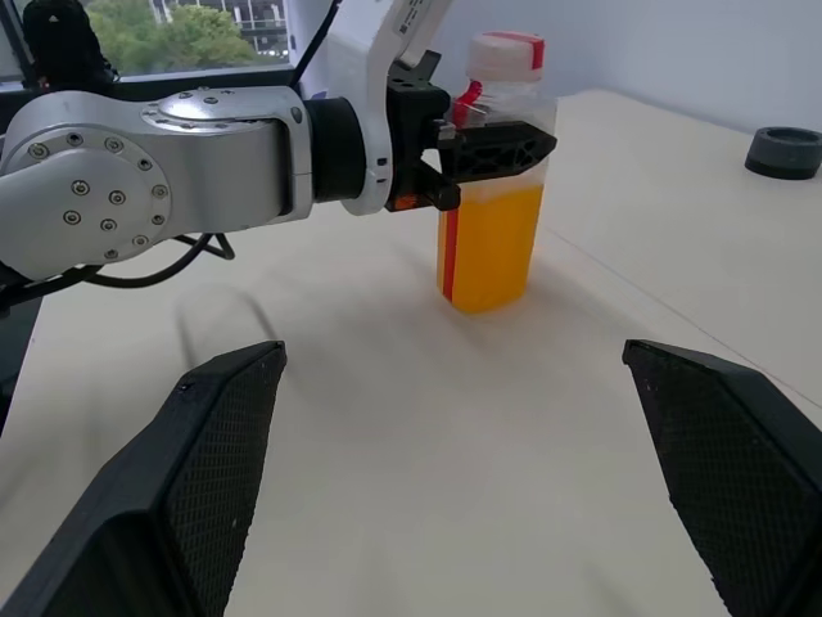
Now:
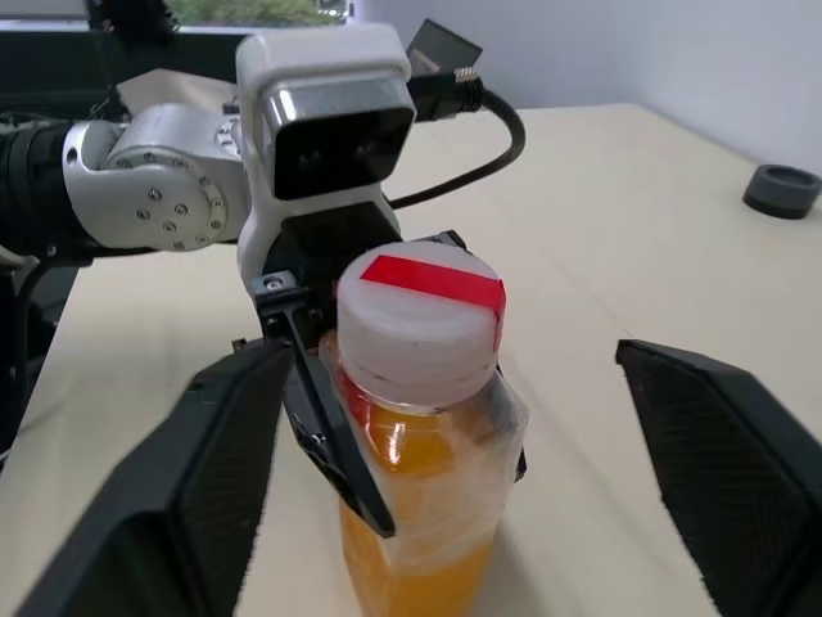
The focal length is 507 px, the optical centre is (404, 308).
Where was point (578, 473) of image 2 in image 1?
hidden
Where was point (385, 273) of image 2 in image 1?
moved
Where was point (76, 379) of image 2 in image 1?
[41, 463]
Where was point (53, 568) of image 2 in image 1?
on the gripper
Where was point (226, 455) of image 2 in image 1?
on the gripper
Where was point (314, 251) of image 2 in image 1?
moved
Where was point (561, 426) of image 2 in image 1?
hidden
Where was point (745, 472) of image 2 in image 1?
on the gripper
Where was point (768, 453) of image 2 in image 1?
on the gripper
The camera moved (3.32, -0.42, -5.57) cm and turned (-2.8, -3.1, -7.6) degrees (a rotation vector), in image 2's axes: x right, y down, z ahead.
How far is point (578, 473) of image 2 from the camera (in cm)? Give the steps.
Same point in image 1: hidden, so can't triangulate
Depth ~ 27.5 cm
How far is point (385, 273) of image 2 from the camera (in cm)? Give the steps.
Same point in image 1: it moved, so can't triangulate
Depth ~ 12.2 cm
